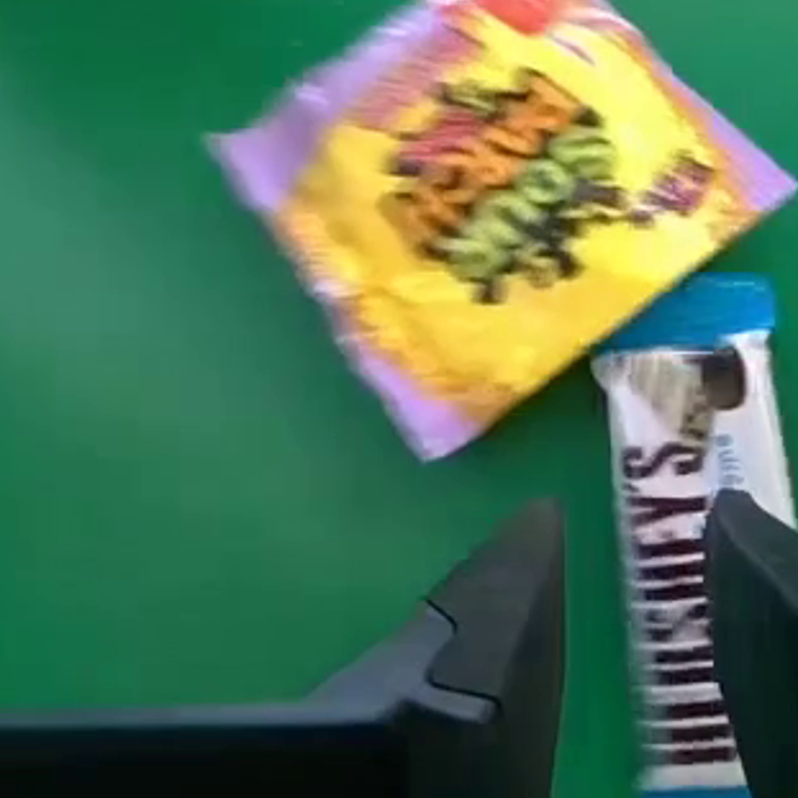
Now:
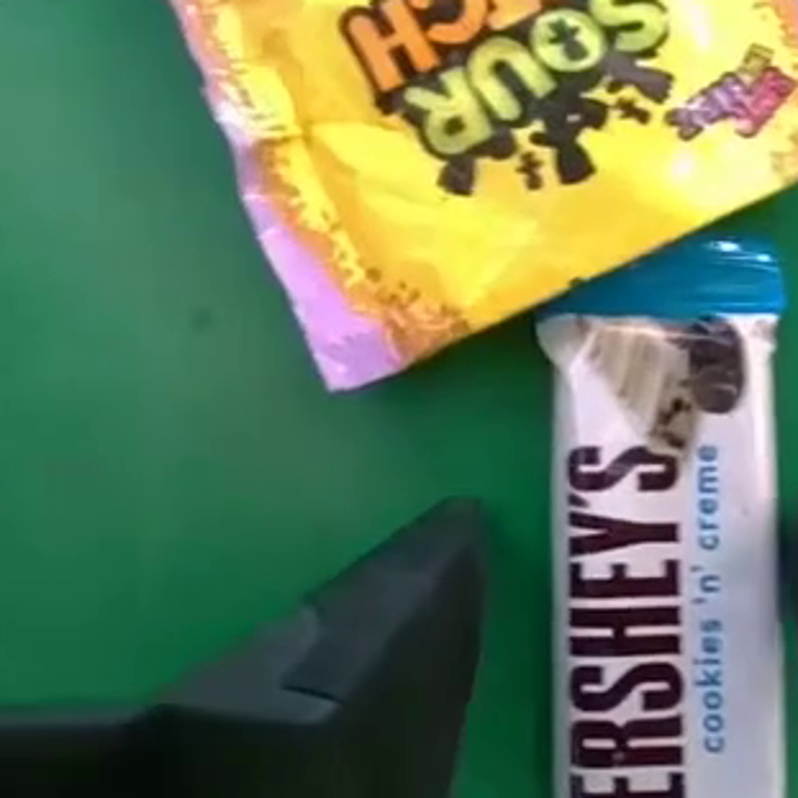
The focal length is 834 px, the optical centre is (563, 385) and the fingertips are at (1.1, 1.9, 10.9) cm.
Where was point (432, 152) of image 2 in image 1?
[465, 279]
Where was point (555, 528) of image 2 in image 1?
[617, 512]
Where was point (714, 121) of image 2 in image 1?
[660, 212]
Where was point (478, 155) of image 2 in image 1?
[498, 274]
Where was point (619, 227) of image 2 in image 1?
[609, 301]
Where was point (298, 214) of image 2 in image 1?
[379, 343]
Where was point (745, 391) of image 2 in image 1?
[748, 390]
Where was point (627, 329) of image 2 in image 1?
[653, 356]
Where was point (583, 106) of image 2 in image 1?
[562, 223]
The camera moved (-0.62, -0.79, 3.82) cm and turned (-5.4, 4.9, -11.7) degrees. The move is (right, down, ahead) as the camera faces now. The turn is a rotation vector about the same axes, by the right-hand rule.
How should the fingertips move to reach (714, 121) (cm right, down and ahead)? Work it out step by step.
In image 1: (660, 212)
Lens distortion: small
With the camera's turn undone = (660, 212) rotated by (5.4, -4.9, 11.7) degrees = (632, 147)
Parallax in x = 632 - 714 = -82 px
Pixels from centre = 632 - 563 = 69 px
Depth = (focal length × move right - pixels from centre × move ahead) / parallax = (834 × (-0.62) - 69 × 3.82) / (-82) = (-517.08 - 263.58) / (-82) = -780.66 / (-82) = 9.5 cm
Right of the camera = (x - centre x) × depth / focal length = (714 - 563) × 9.5 / 834 = 1.7 cm
Down from the camera = (y - centre y) × depth / focal length = (121 - 385) × 9.5 / 834 = -3.0 cm
Offset = (right, down, depth) - fingertips = (1.7, -3.0, 9.5) - (1.1, 1.9, 10.9) = (0.6, -4.9, -1.4) cm
Between the fingers? no
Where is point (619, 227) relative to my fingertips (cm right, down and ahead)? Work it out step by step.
In image 1: (609, 301)
Lens distortion: small
With the camera's turn undone = (609, 301) rotated by (5.4, -4.9, 11.7) degrees = (563, 225)
Parallax in x = 563 - 619 = -56 px
Pixels from centre = 563 - 563 = 0 px
Depth = (focal length × move right - pixels from centre × move ahead) / parallax = (834 × (-0.62) - 0 × 3.82) / (-56) = (-517.08 - 0) / (-56) = -517.08 / (-56) = 9.2 cm
Right of the camera = (x - centre x) × depth / focal length = (619 - 563) × 9.2 / 834 = 0.6 cm
Down from the camera = (y - centre y) × depth / focal length = (227 - 385) × 9.2 / 834 = -1.7 cm
Offset = (right, down, depth) - fingertips = (0.6, -1.7, 9.2) - (1.1, 1.9, 10.9) = (-0.5, -3.6, -1.7) cm
Between the fingers? no
